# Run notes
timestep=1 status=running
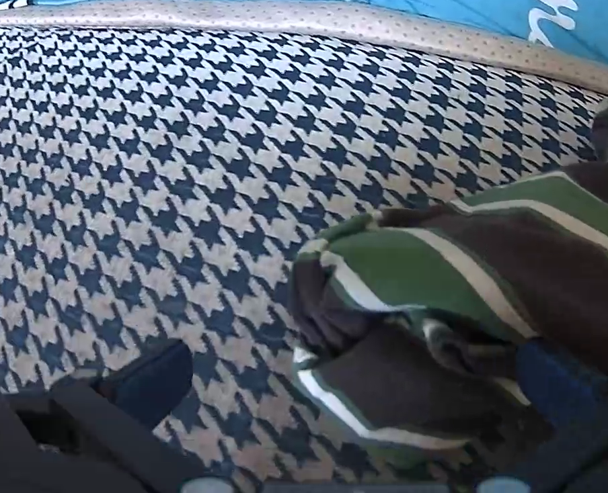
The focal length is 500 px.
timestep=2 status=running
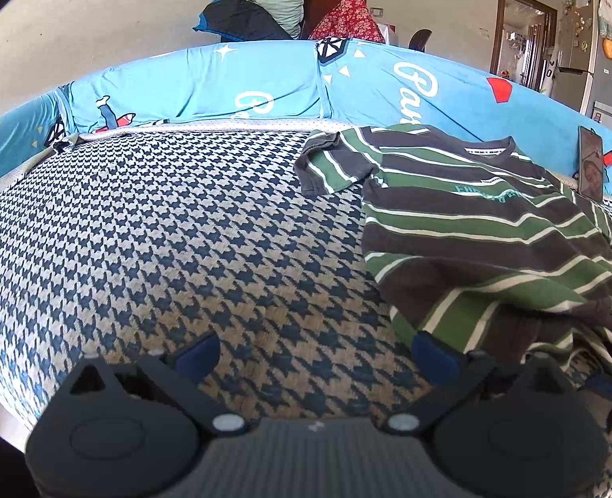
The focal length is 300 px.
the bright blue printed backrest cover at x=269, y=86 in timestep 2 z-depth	49 cm
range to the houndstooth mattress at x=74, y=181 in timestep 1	28 cm
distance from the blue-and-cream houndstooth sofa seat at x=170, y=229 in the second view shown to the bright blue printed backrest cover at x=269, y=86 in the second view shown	36 cm
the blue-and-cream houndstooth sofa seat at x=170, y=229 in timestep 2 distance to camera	27 cm
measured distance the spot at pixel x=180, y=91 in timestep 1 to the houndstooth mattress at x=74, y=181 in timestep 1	9 cm
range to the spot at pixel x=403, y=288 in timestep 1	16 cm
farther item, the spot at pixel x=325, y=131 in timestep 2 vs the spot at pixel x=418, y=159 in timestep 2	the spot at pixel x=325, y=131 in timestep 2
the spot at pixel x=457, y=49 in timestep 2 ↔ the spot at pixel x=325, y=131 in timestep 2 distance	383 cm
